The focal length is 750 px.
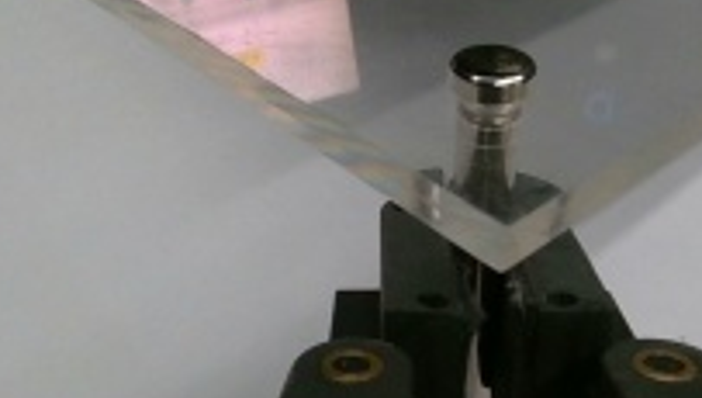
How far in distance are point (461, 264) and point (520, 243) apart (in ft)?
0.043

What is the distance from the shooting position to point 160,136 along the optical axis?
19.8 centimetres

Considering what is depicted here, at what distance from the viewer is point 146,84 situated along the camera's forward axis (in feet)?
0.691

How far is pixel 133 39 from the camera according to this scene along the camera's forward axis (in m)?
0.222

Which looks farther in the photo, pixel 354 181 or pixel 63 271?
pixel 354 181

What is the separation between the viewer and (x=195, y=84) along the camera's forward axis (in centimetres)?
21.2

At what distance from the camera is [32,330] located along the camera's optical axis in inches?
6.28

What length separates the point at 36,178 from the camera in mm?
187

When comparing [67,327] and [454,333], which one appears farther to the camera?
[67,327]

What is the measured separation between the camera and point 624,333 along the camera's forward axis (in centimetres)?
8.1

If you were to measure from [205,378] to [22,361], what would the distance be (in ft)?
0.120

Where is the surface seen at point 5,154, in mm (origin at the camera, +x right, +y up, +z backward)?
(-83, 11, -191)

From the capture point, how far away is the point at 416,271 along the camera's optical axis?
0.091 m

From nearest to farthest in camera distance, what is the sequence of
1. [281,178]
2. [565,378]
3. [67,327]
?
[565,378]
[67,327]
[281,178]

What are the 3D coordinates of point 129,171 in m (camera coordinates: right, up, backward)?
(-0.054, 0.006, -0.190)

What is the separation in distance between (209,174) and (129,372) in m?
0.055

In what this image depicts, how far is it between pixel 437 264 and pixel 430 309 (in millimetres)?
12

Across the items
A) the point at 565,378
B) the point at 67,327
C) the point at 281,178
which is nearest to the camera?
the point at 565,378

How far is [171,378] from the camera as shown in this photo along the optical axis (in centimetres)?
15.4

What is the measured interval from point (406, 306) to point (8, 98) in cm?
15.9

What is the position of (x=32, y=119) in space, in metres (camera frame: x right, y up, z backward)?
(-0.080, 0.020, -0.200)

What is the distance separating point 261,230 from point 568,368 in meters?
0.111

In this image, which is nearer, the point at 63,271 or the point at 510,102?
the point at 510,102
